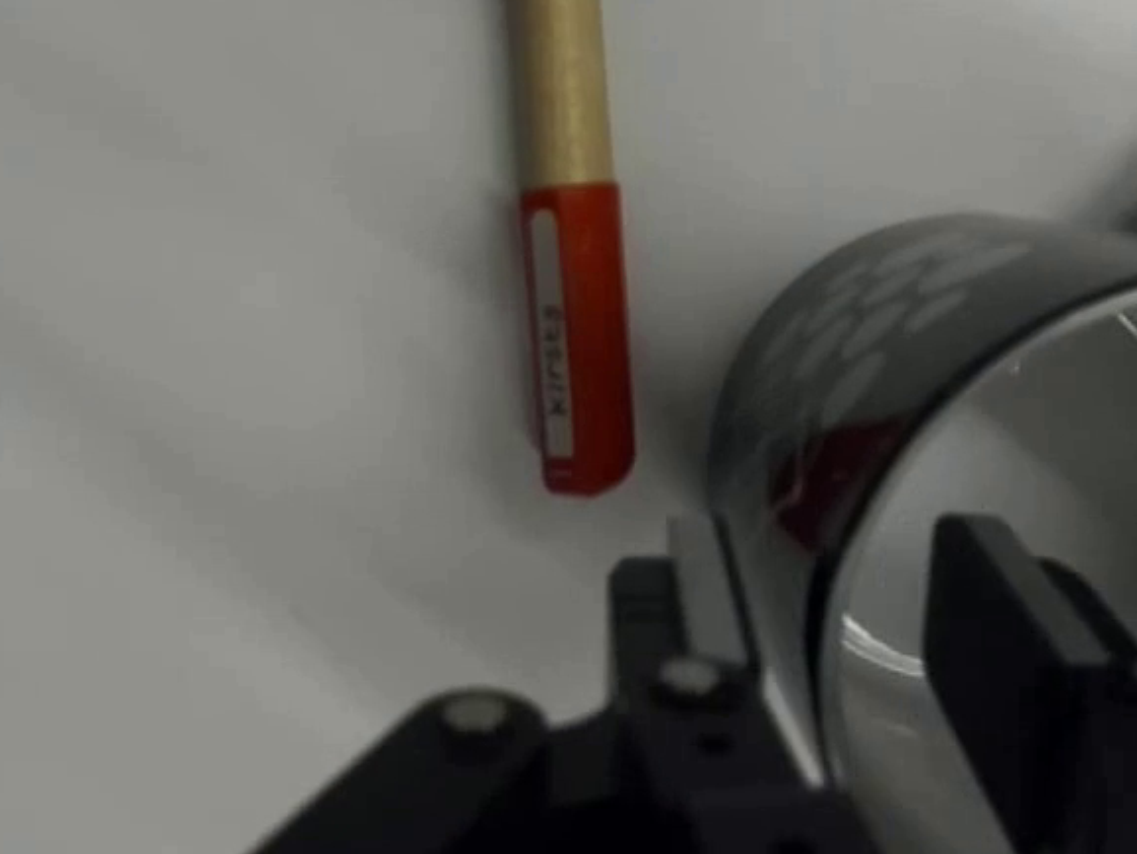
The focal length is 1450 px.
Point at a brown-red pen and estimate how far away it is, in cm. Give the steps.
Position in the image: (564, 111)
Edge pixels: (510, 118), (607, 111)
Apparent size = √((607 − 510)² + (118 − 111)²) = 97 px
Real size ≈ 1.5 cm
Distance = focal length × real size ÷ apparent size = 1450 × 1.5 ÷ 97 = 22.4 cm
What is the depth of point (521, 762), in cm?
11.5
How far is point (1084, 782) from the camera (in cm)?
13.3
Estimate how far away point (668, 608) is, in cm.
15.3
